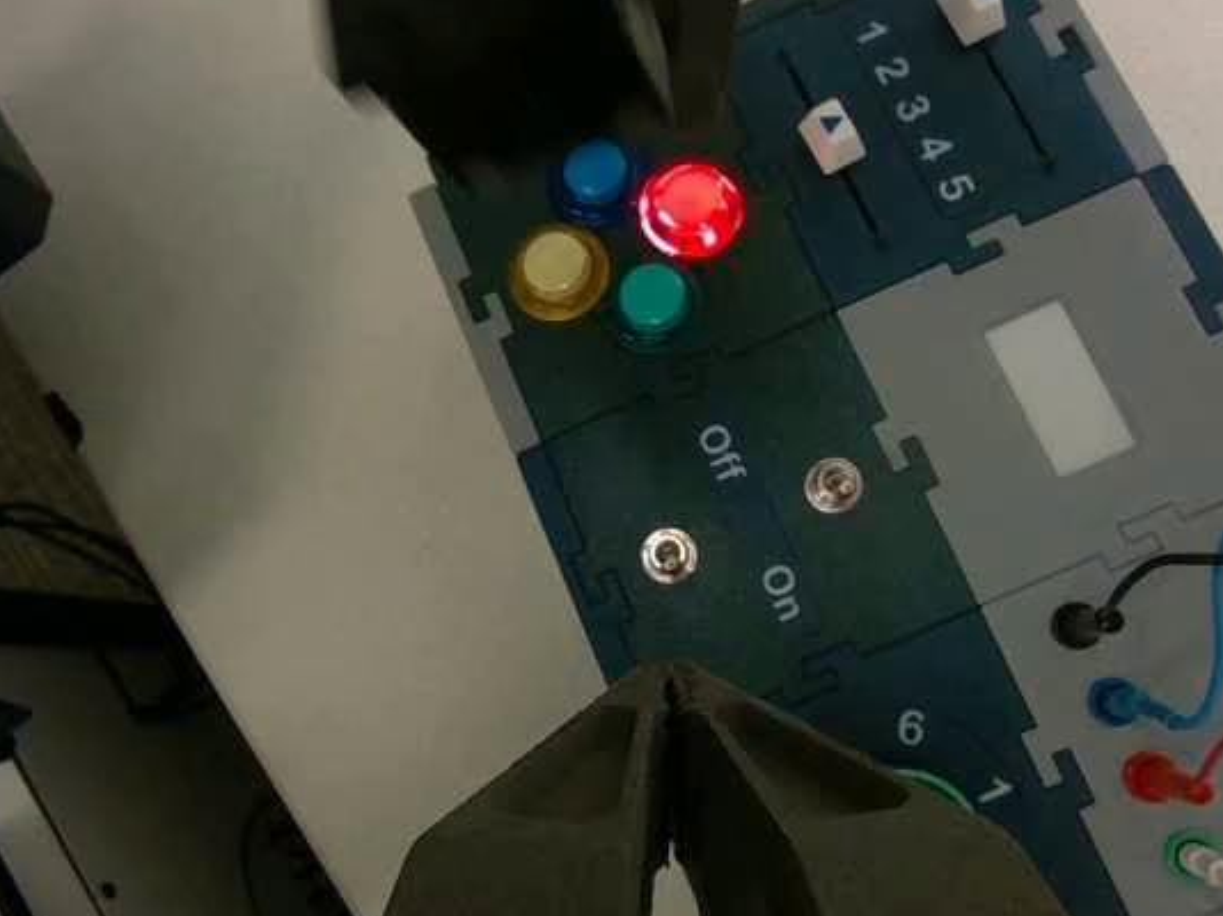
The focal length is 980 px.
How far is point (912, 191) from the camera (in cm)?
30.0
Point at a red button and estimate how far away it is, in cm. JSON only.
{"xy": [688, 198], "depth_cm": 30.2}
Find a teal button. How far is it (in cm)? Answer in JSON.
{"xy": [656, 291], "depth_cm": 29.9}
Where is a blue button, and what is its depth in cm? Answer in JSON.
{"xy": [587, 177], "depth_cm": 30.8}
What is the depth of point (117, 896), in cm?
49.3
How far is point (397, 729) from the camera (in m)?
0.385
